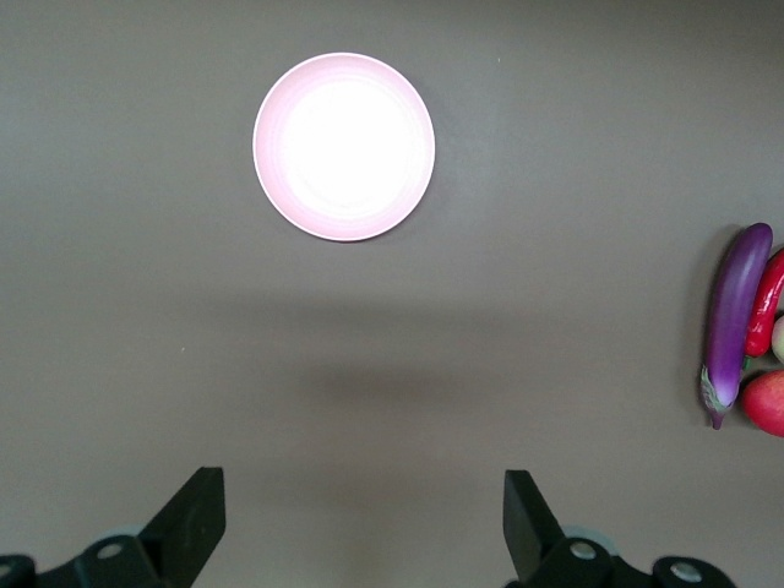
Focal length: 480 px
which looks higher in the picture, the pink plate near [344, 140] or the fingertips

the pink plate near [344, 140]

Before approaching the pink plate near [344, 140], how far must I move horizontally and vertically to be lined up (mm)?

left: 47mm, up: 206mm

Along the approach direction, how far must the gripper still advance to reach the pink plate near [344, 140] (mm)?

382mm

